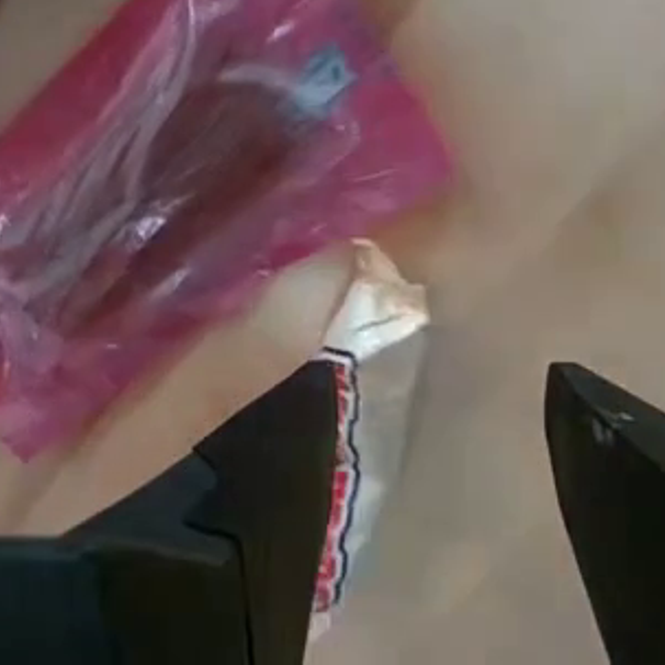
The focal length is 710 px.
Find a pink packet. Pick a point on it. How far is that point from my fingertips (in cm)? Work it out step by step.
Where the fingertips would meet: at (449, 401), depth ≈ 11.0 cm
Pink packet: at (152, 205), depth ≈ 12.5 cm
Ahead = object depth − fingertip depth = 12.5 − 11.0 = 1.5 cm
Right of the fingertips ≈ -5.1 cm
Down from the fingertips ≈ -3.2 cm
Total distance = √(ahead² + right² + down²) = √(1.5² + (-5.1)² + (-3.2)²) = 6.2 cm
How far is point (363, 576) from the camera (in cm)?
15.7
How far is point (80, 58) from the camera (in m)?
0.119
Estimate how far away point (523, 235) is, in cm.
12.7
